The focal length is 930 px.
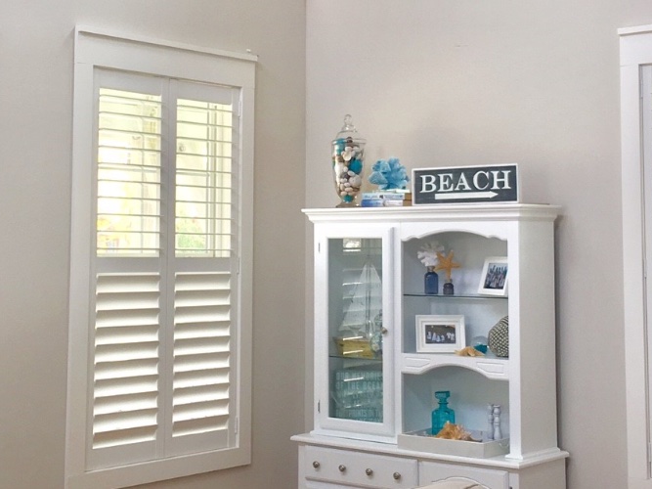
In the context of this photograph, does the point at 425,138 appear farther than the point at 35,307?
Yes

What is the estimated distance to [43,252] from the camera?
3.38 meters

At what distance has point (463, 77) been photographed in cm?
385

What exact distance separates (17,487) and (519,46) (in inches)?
99.4

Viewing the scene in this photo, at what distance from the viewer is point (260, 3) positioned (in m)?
4.14

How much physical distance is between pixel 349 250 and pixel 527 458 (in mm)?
1060

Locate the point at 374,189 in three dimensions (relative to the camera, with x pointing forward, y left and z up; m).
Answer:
(4.13, -0.22, 0.24)

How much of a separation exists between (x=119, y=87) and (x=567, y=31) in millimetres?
1733

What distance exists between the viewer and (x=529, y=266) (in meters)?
3.40

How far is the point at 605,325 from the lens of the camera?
3.46m

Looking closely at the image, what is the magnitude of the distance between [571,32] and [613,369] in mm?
1279

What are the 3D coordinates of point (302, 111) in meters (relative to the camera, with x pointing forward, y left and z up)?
(4.31, 0.11, 0.61)

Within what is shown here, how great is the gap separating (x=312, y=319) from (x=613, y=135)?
1.59m

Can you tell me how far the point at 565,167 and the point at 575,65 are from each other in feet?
1.28

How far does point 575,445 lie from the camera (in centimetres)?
352

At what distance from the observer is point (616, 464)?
3420 millimetres

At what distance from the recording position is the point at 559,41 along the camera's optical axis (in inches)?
142

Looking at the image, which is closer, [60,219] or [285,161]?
[60,219]

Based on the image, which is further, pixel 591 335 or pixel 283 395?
pixel 283 395

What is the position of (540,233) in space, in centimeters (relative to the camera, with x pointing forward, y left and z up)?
(345, -79, 4)

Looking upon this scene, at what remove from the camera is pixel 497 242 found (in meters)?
3.51
